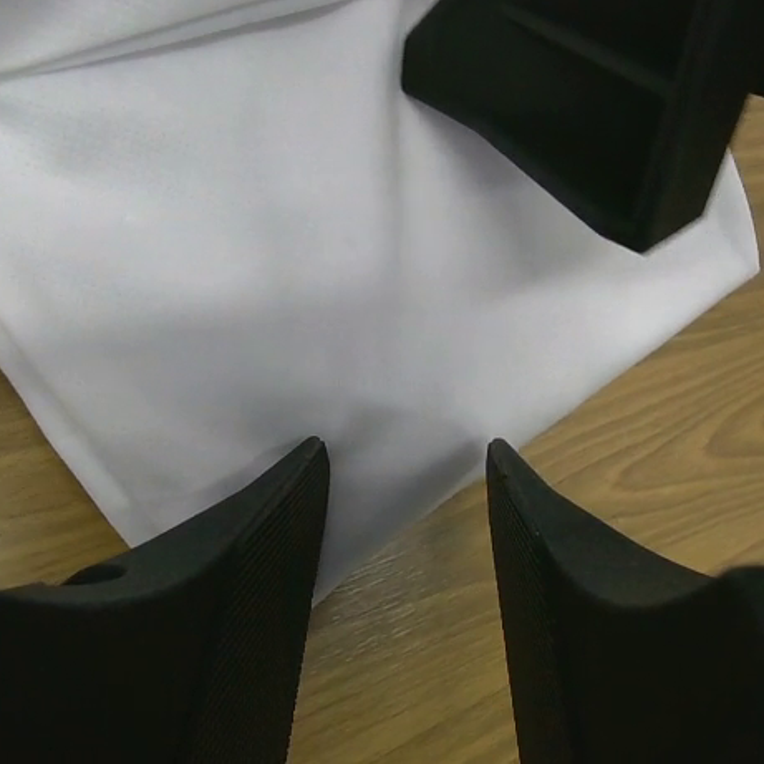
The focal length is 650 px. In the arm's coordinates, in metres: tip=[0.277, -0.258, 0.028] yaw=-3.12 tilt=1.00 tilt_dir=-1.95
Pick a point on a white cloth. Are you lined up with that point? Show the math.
White cloth: at (221, 251)
Going straight down, the gripper lands at: (382, 452)
Error right in the picture ≈ -0.040 m
Error up in the picture ≈ 0.044 m
Picture right, in the arm's axes = (cos(yaw), sin(yaw)) = (cos(-3.12), sin(-3.12)) = (-1.000, -0.022)
Picture up, in the arm's axes = (-sin(yaw), cos(yaw)) = (0.022, -1.000)
Move = error right × picture right + error up × picture up = -0.040 × (-1.000, -0.022) + 0.044 × (0.022, -1.000) = (0.041, -0.043) m
Goal = tip + move = (0.277, -0.258) + (0.041, -0.043) = (0.318, -0.301) m
Length of the move = √(0.041² + (-0.043)²) = 0.059 m
Lined up (within 0.02 m)? 0.059 ≥ 0.02, so no
